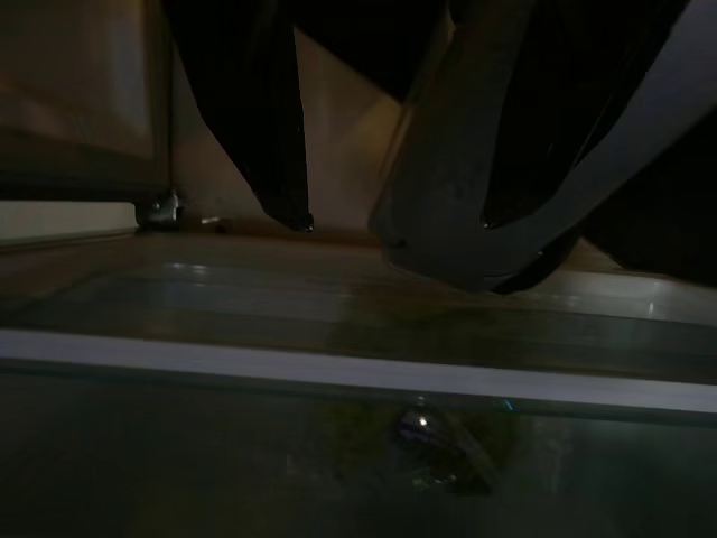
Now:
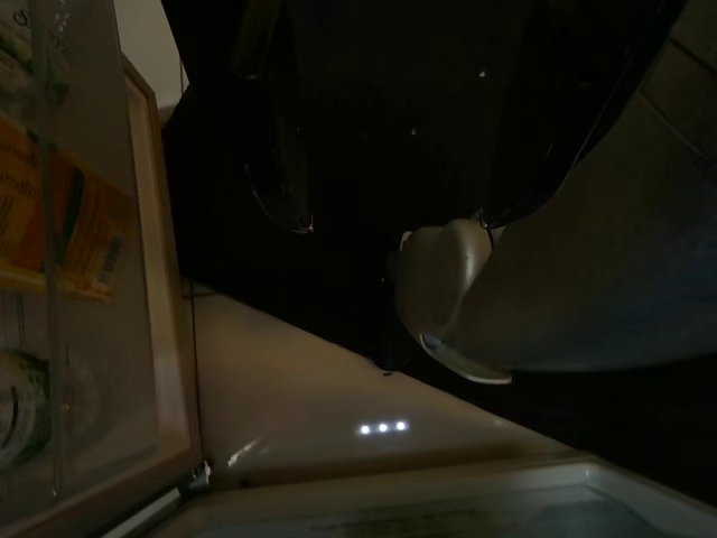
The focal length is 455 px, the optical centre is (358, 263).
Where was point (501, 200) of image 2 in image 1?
on the gripper
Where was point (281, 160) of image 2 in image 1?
on the gripper
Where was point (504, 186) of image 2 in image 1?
on the gripper
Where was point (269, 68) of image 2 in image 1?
on the gripper
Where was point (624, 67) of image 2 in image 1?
on the gripper
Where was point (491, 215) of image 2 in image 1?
on the gripper
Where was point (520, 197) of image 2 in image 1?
on the gripper
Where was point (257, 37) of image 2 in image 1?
on the gripper
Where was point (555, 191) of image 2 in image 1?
on the gripper
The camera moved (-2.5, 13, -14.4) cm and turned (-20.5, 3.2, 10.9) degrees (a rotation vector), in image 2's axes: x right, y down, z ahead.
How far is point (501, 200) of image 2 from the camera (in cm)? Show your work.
In image 1: it moves with the camera, so can't triangulate
Estimated depth ≈ 10.3 cm
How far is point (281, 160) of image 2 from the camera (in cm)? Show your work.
In image 1: it moves with the camera, so can't triangulate
Estimated depth ≈ 8.3 cm
